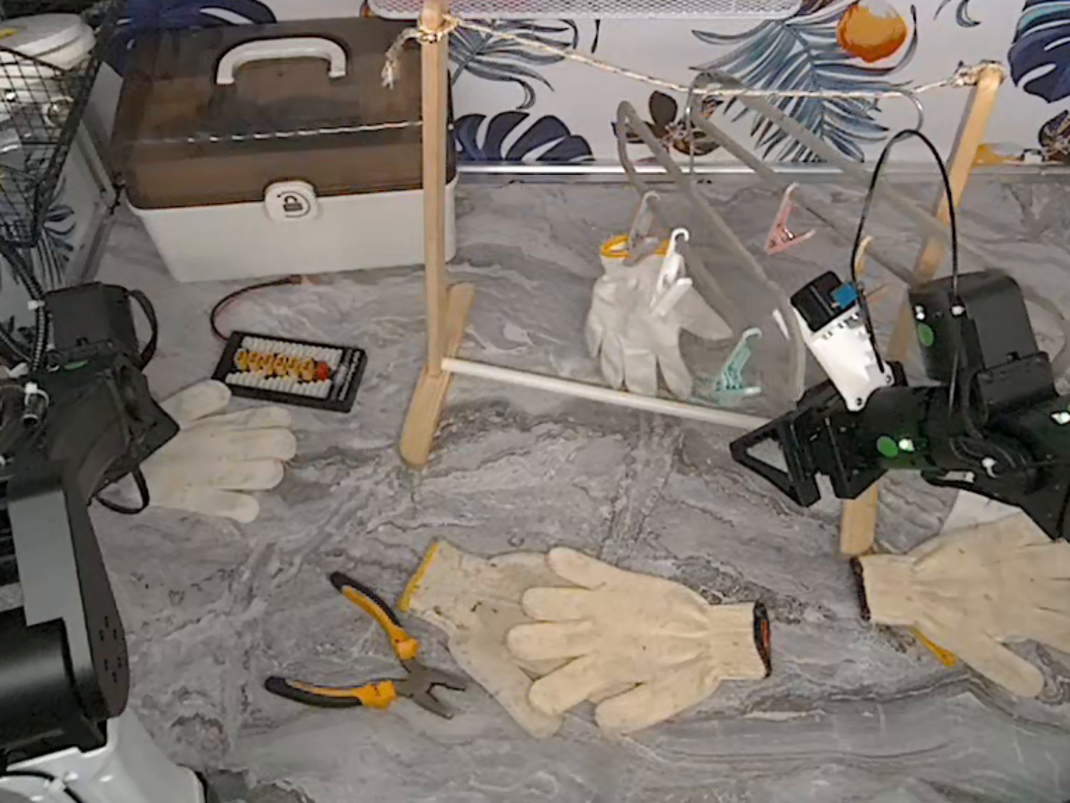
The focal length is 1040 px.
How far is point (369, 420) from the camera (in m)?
1.030
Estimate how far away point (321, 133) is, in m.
0.983
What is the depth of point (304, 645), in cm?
89.1
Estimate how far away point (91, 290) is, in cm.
77.1
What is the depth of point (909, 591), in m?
0.903
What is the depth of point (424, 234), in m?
0.873
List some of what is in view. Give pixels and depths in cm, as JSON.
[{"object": "beige glove red cuff", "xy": [628, 649], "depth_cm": 87.4}, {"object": "beige glove yellow cuff", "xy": [480, 596], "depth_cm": 90.6}, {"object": "yellow handled pliers", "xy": [413, 680], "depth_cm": 85.8}, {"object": "brown lidded storage box", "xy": [256, 144], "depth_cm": 97.3}, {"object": "white object in basket", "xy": [11, 67], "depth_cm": 81.5}, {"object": "small black tablet device", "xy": [252, 364], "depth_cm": 104.2}]
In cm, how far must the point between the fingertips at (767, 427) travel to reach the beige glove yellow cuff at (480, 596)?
29.4
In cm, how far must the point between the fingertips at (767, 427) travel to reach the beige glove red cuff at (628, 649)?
22.8
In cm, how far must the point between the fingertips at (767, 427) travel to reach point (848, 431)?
10.6
